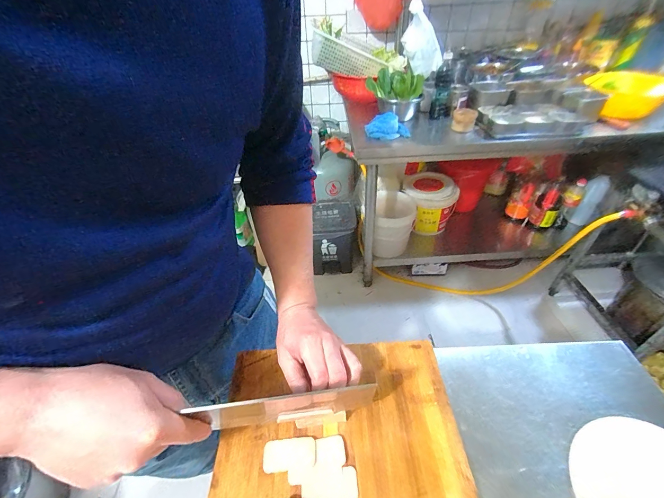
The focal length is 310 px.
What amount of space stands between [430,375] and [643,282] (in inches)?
60.64

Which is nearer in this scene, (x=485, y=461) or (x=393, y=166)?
(x=485, y=461)

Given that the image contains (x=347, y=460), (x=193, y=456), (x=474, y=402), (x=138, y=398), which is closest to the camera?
(x=138, y=398)

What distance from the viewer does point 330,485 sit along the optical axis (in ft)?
1.148

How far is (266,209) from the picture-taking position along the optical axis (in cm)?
45.6

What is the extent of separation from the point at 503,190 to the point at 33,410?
2144 mm

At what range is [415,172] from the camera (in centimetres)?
167.8

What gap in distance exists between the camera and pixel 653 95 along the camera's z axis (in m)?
1.144

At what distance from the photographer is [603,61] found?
1.386m

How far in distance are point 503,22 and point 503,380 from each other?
1.766 meters

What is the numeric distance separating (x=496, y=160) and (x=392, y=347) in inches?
62.18

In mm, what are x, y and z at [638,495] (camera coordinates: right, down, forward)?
(313, 251, 317)

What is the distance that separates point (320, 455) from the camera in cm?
37.1

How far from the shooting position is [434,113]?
4.257ft

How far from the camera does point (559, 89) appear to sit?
3.907 feet

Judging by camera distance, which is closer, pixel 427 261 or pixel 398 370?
pixel 398 370

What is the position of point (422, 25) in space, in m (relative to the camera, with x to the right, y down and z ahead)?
(0.340, -0.845, 1.173)

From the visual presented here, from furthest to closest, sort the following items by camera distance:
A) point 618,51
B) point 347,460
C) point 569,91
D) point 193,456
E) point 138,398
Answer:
point 618,51 > point 569,91 > point 193,456 > point 347,460 > point 138,398

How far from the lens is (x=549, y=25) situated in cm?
153.9

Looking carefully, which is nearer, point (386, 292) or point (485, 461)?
point (485, 461)

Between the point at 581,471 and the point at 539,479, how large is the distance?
45 mm

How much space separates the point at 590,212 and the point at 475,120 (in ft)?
2.900

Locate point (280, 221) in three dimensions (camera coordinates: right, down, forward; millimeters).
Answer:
(-75, -40, 452)
